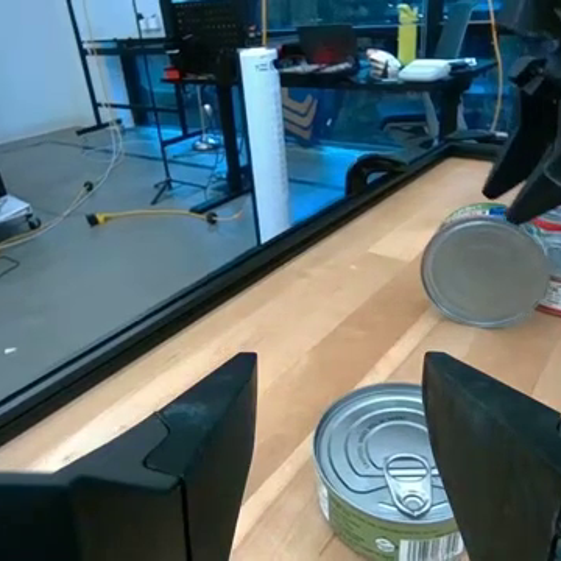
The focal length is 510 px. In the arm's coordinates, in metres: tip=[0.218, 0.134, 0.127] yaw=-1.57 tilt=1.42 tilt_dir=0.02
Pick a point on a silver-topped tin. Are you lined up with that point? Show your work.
Silver-topped tin: pixel (398, 468)
Going straight down, the gripper lands: below the picture
Offset right in the picture: about 0.026 m
Offset up in the picture: about 0.074 m
Picture right, in the arm's axes = (cos(yaw), sin(yaw)) = (cos(-1.57), sin(-1.57)) = (0.001, -1.000)
Picture up, in the arm's axes = (-sin(yaw), cos(yaw)) = (1.000, 0.001)
Move = offset right * picture right + offset up * picture up = 0.026 * (0.001, -1.000) + 0.074 * (1.000, 0.001) = (0.074, -0.026) m
Goal = tip + move = (0.218, 0.134) + (0.074, -0.026) = (0.292, 0.108) m
Length of the move = sqrt(0.074^2 + (-0.026)^2) = 0.078 m
Lined up (within 0.02 m)? 0.078 >= 0.02, so no
